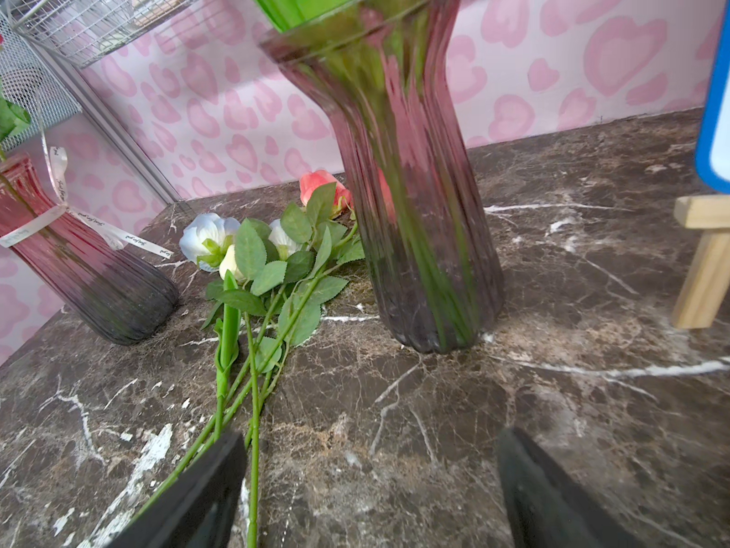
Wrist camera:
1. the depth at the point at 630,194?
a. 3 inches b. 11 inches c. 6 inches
b
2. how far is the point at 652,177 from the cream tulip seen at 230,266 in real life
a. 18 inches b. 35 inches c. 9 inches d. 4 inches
a
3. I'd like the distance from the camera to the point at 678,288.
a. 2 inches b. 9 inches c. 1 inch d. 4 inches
b
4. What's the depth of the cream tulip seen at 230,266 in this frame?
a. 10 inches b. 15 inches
b
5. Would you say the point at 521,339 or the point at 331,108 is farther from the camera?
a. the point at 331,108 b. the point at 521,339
b
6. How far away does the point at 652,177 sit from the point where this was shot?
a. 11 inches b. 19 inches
a
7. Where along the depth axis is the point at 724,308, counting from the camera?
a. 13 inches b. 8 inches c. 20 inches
b
